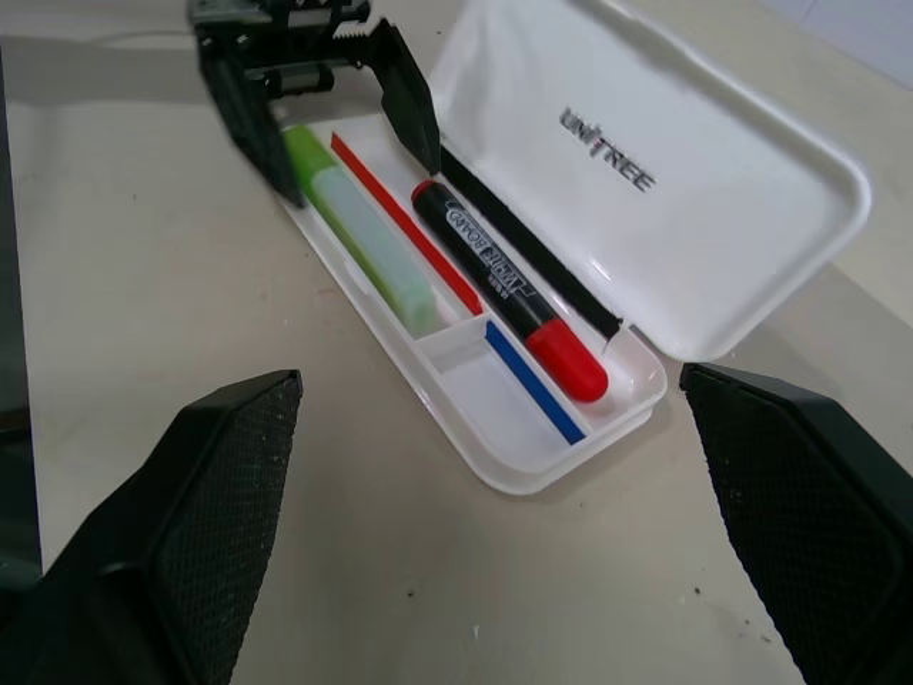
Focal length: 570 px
Operator: Scanning the image from right to left, is the lime-green marker at (x=334, y=196) passed before the red marker at (x=544, y=331)? Format: JSON
Robot: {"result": "no"}
Operator: If the gripper were lined up over the red marker at (x=544, y=331) but meant to reach the lime-green marker at (x=334, y=196), which way should it shift in the image, right or left? Format: JSON
Robot: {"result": "left"}
